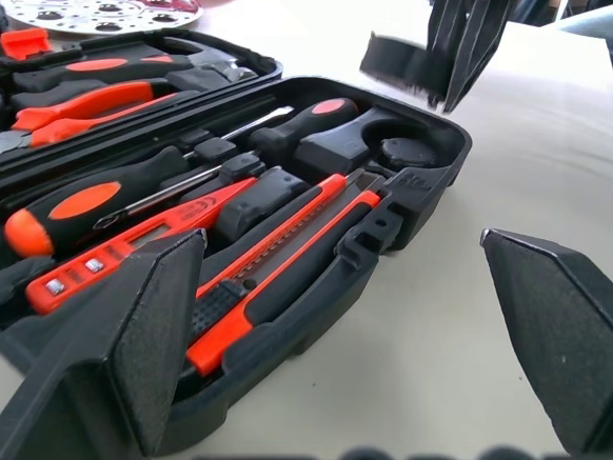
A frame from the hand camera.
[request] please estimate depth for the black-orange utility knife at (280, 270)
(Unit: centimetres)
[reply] The black-orange utility knife at (280, 270) sits about 16.0 centimetres away.
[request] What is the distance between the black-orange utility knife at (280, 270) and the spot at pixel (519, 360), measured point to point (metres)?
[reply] roughly 0.092 metres
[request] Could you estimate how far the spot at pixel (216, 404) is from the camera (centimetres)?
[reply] 11.8 centimetres.
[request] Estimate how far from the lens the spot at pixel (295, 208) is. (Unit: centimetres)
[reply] It's 18.7 centimetres away.
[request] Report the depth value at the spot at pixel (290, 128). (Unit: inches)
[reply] The depth is 9.7 inches.
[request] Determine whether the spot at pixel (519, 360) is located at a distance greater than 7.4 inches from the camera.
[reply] No.
